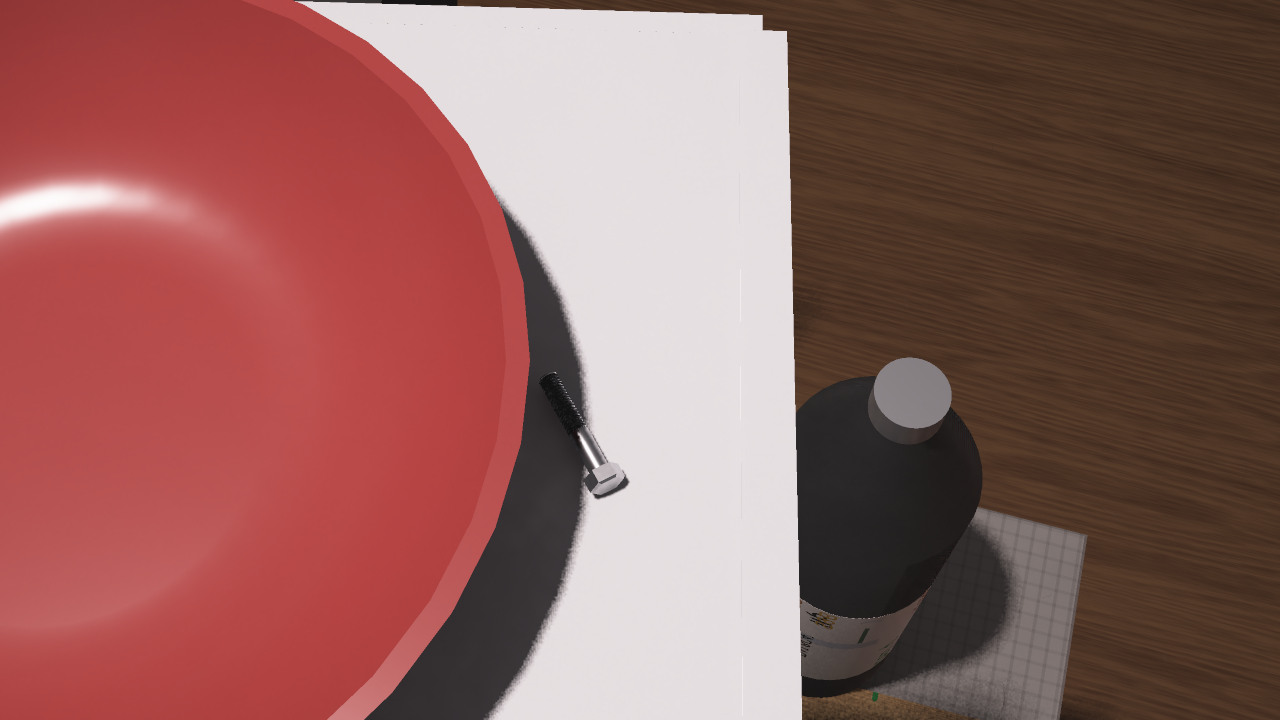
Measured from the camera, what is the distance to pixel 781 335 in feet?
0.734

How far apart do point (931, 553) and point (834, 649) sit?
136 millimetres

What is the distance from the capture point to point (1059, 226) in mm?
2038

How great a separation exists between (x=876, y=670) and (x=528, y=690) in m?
0.673

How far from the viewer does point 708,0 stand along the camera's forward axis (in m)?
2.193

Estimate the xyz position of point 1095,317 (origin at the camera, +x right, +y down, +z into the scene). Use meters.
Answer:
(0.589, -0.055, 1.979)

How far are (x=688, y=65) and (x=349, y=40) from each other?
0.189 ft

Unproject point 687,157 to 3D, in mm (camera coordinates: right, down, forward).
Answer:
(7, -31, 237)

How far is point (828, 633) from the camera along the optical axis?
73.8 cm

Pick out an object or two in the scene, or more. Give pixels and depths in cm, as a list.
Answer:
- bottle (875,514): 62.4 cm

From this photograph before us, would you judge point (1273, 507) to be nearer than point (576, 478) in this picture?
No

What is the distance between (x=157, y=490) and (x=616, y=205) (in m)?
0.079

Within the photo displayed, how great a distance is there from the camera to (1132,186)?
206.8 centimetres

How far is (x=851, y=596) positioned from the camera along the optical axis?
2.237 feet

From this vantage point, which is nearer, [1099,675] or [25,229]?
[25,229]

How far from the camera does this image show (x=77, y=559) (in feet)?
0.667

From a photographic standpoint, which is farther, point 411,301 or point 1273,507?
point 1273,507

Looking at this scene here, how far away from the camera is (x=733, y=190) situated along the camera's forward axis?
0.235 metres
